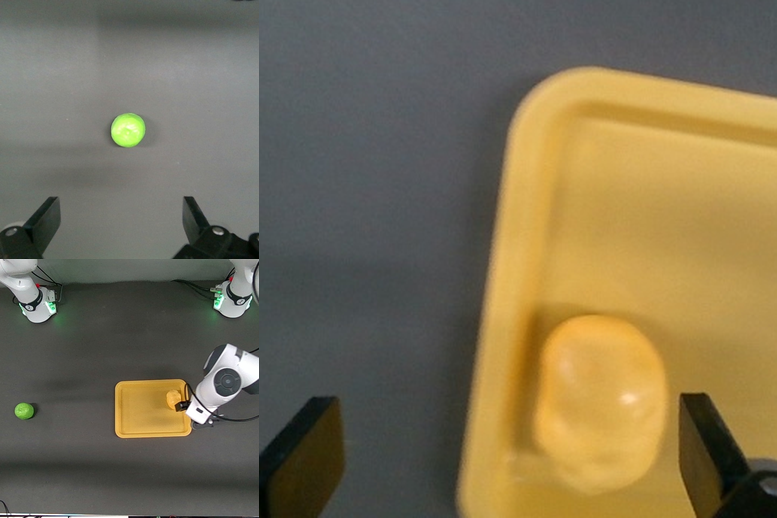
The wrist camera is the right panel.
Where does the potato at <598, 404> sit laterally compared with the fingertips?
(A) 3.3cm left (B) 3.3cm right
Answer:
(B) 3.3cm right
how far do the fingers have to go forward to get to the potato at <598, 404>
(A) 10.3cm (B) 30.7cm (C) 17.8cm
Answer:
(A) 10.3cm
